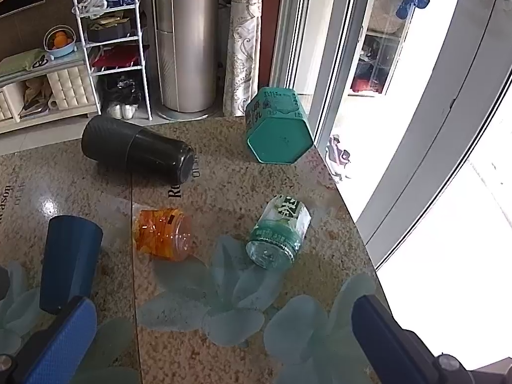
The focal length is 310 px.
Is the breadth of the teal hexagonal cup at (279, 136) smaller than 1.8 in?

nope

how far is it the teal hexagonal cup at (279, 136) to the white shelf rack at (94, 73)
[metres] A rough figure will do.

1.48 m

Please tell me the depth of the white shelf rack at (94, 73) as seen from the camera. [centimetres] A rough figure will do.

150 cm

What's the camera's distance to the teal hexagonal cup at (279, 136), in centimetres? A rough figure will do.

46 cm

